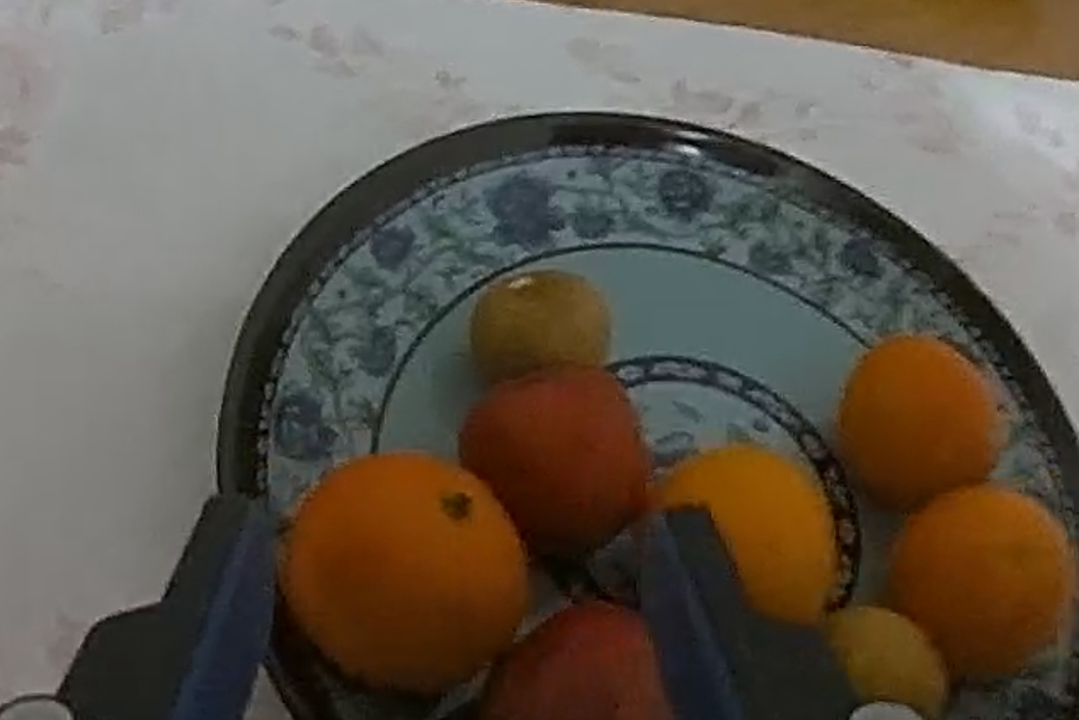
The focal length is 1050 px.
How wide does the hand have to open to take the big orange?
1.4 inches
What is the distance between the camera and the blue floral plate?
9.0 inches
How far is the big orange from where the picture was taken?
5.4 inches
